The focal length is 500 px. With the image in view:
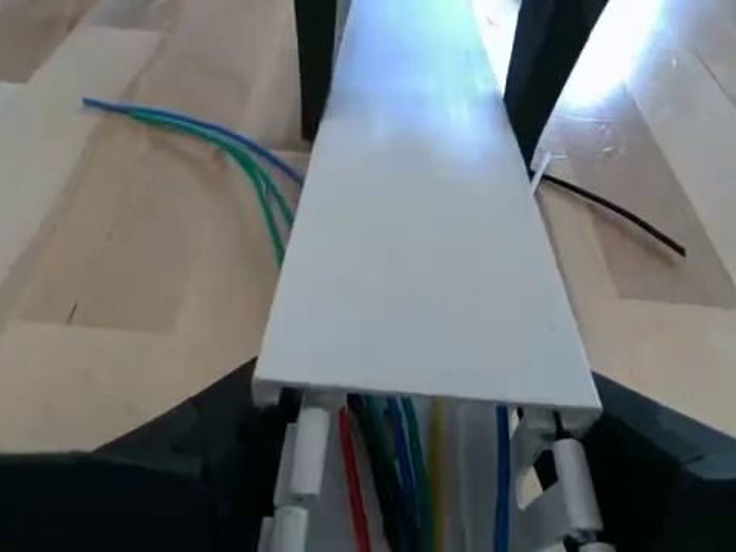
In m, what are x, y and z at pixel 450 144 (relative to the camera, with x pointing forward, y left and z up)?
(0.125, -0.021, 0.033)

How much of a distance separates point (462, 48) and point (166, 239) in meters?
0.12

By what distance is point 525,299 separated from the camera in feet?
0.29

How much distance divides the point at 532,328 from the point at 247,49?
20.9 centimetres

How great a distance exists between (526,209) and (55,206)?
149 millimetres

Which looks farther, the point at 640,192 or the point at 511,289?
the point at 640,192

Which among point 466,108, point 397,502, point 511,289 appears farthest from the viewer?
point 466,108

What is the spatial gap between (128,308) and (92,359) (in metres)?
0.02

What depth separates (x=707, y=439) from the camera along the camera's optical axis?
64 millimetres

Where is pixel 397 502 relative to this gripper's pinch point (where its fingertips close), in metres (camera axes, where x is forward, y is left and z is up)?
(0.001, 0.002, -0.031)

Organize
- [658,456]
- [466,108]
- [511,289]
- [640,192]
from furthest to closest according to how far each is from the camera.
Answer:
[640,192] > [466,108] > [511,289] > [658,456]

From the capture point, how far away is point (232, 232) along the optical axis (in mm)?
163

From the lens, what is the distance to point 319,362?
0.247 ft

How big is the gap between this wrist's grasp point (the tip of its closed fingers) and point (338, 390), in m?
0.04

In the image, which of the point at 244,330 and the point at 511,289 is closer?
the point at 511,289

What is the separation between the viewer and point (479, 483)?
4.74 inches

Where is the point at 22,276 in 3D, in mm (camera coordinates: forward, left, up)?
(145, 102, 0)

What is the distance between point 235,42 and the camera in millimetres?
239

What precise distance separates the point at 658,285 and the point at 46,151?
221mm

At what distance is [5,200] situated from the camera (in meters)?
0.16

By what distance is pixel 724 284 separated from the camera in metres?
0.17

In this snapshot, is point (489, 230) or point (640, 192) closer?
point (489, 230)

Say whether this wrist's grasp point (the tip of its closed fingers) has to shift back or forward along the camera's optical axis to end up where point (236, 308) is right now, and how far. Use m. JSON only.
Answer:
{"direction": "forward", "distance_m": 0.036}

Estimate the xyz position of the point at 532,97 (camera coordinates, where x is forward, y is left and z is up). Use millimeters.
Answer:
(138, -46, 50)

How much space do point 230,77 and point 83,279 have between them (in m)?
0.12

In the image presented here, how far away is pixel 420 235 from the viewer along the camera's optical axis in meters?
0.10

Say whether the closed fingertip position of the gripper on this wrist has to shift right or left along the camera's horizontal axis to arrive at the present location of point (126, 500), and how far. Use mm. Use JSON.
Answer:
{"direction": "left", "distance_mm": 29}
